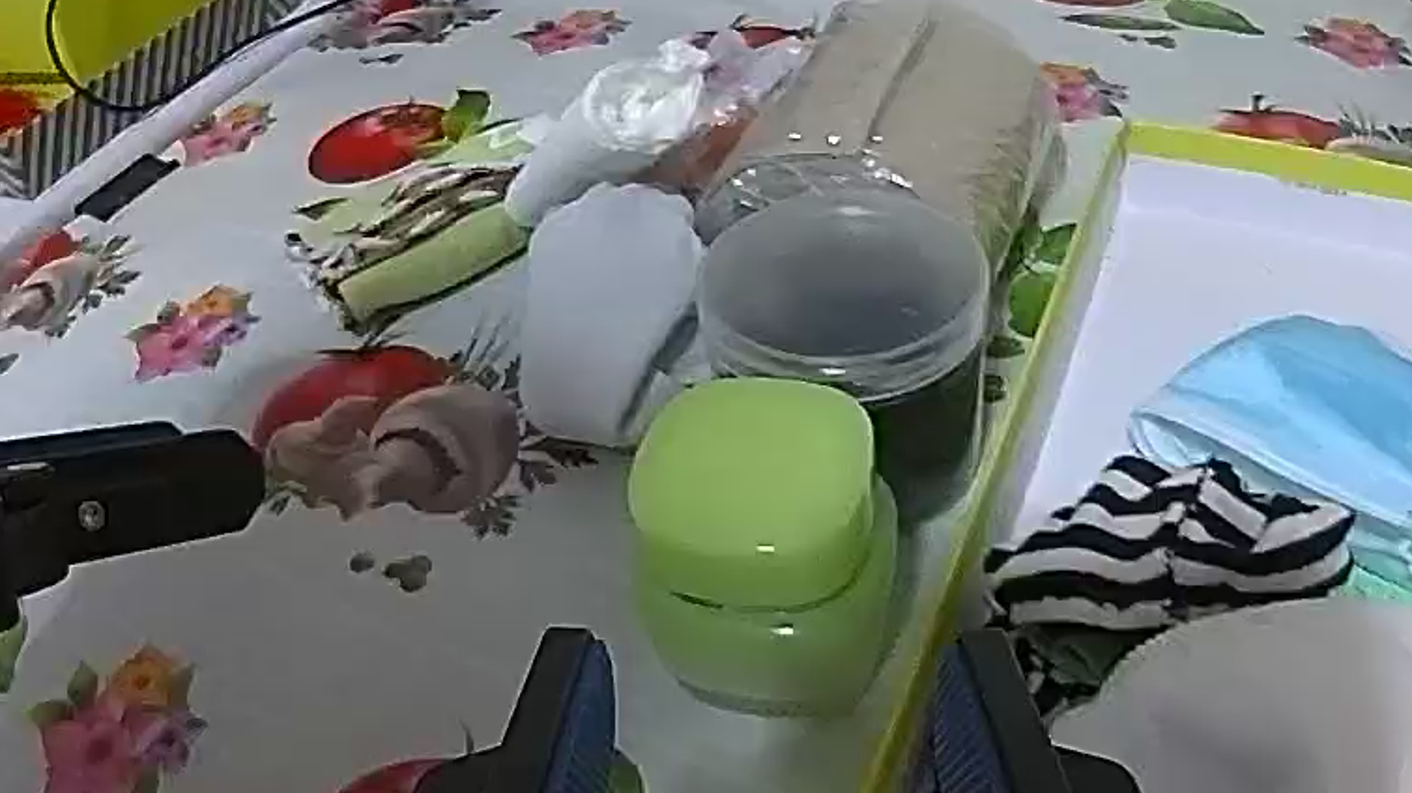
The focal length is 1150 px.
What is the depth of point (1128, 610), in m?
0.207
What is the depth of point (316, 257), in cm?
36.6
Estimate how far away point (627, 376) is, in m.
0.299
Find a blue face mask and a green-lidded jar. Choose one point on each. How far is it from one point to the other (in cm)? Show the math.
Blue face mask: at (1315, 406), depth ~ 25.3 cm
Green-lidded jar: at (754, 500), depth ~ 22.1 cm
Gap across the image ~ 13.4 cm
Depth gap = 25.3 - 22.1 = 3.2 cm
Total distance = sqrt(gap across the image**2 + depth gap**2) = sqrt(13.4**2 + 3.2**2) = 13.8 cm
